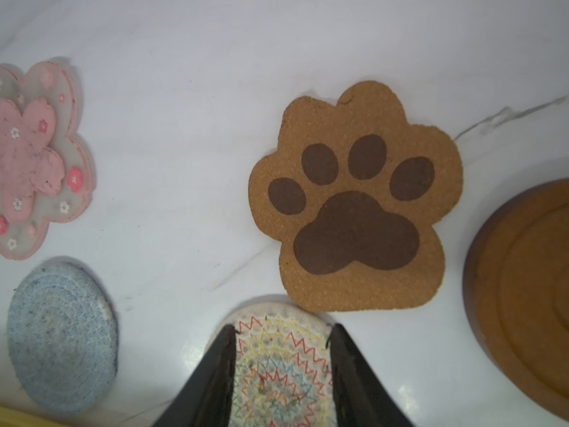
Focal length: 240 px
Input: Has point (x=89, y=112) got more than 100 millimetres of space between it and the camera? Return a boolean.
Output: True
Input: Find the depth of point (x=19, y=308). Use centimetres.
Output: Approximately 19.3 centimetres.
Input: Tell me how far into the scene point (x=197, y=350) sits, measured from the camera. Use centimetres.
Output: Approximately 16.7 centimetres.
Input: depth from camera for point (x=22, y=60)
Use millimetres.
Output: Approximately 193 millimetres.
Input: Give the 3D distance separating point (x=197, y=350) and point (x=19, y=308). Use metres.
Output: Just about 0.158 metres.
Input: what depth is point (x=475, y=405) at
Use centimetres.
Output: I'd say 13.4 centimetres.
